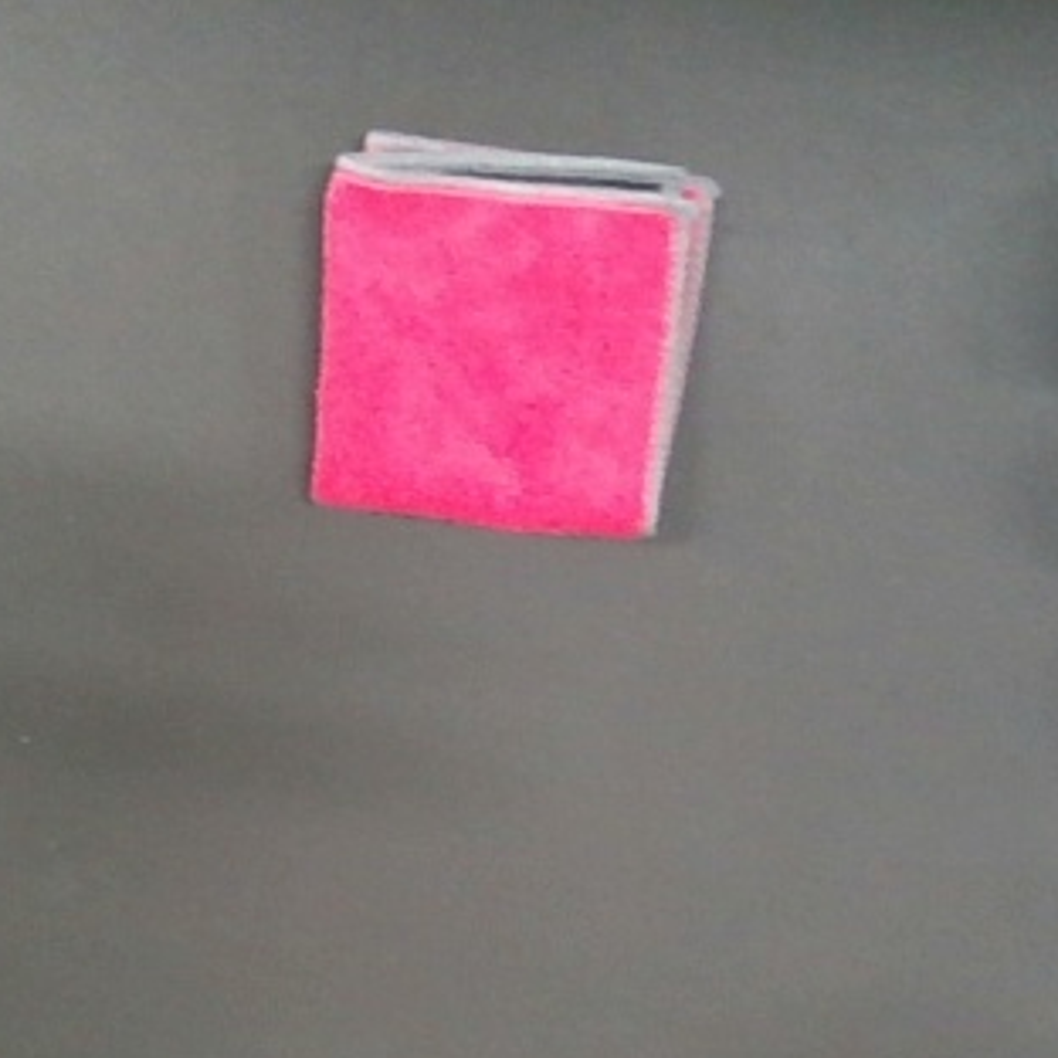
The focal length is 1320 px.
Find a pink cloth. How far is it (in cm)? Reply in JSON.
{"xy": [510, 320], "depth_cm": 43.4}
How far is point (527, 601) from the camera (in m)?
0.479
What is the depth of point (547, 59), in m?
0.418
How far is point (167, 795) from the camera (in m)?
0.519
